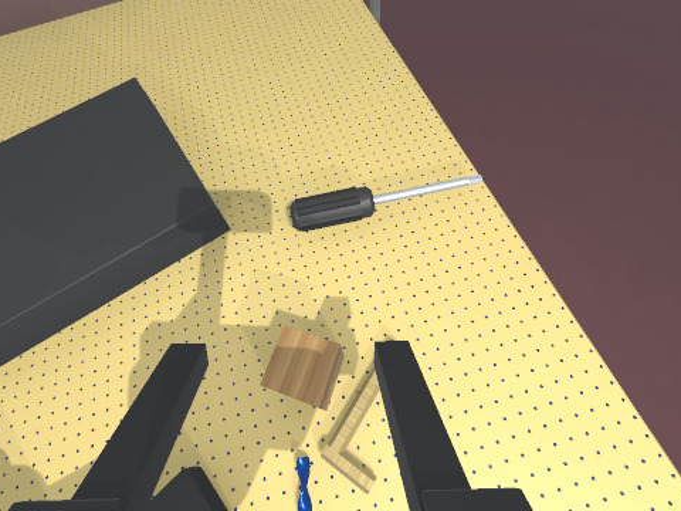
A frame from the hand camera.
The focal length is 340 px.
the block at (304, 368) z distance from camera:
0.177 meters
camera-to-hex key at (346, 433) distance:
0.184 meters
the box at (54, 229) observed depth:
0.229 meters
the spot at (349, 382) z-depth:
0.203 meters
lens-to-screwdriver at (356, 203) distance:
0.235 meters
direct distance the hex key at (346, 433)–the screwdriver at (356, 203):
0.142 meters
